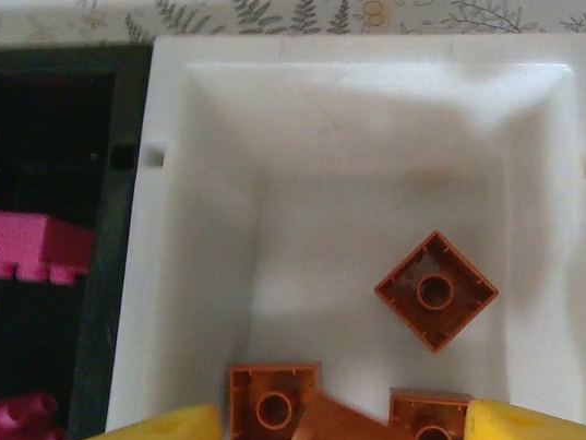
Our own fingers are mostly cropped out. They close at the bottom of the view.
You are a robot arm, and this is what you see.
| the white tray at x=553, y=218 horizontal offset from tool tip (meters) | right: 0.06 |
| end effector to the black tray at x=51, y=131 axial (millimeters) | 98 |
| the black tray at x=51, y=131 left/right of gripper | left |
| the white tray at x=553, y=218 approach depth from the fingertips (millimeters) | 36 |
